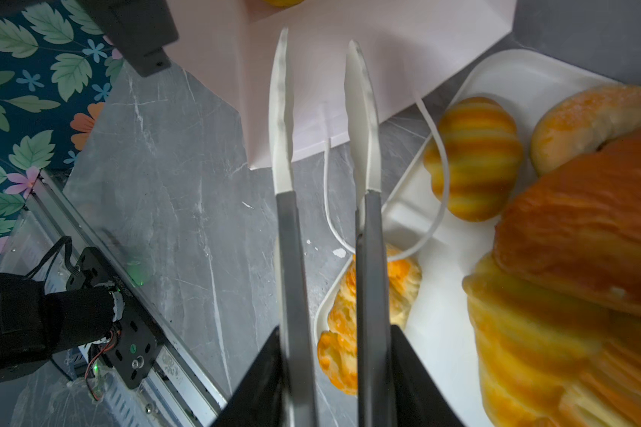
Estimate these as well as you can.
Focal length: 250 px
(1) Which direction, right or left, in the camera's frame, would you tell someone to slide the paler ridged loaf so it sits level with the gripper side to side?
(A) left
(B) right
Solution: (A) left
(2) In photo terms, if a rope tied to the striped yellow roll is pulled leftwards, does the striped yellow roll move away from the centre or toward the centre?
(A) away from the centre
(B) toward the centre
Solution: (B) toward the centre
